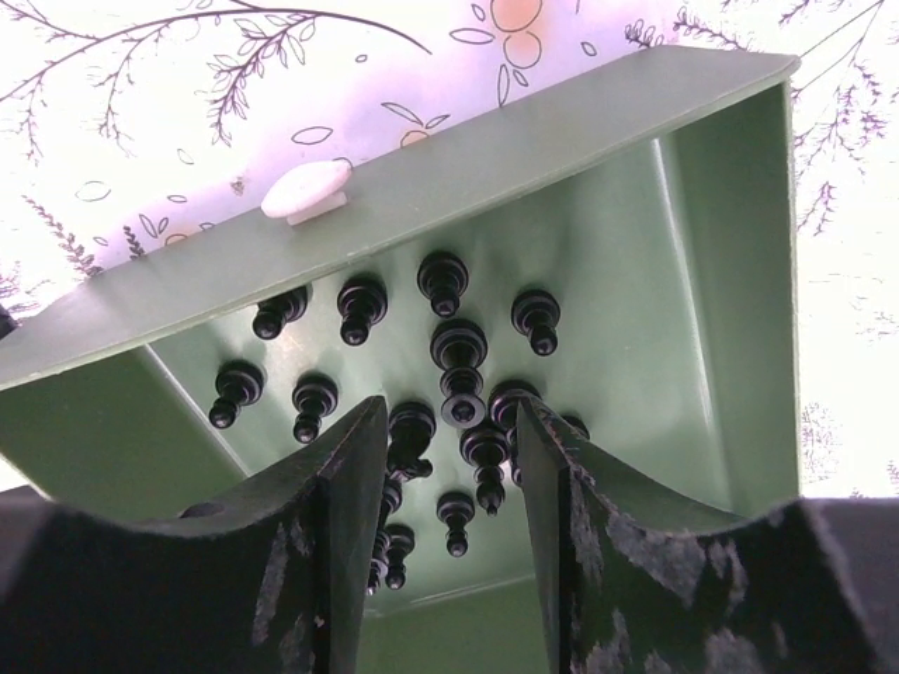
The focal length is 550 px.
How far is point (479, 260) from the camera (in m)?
0.17
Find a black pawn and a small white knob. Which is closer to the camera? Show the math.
Black pawn: pixel (242, 379), depth ≈ 18.3 cm
Small white knob: pixel (304, 193), depth ≈ 11.5 cm
Compare the depths: 11.5 < 18.3
Answer: small white knob
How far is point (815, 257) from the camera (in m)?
0.17
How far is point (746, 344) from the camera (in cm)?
15.0
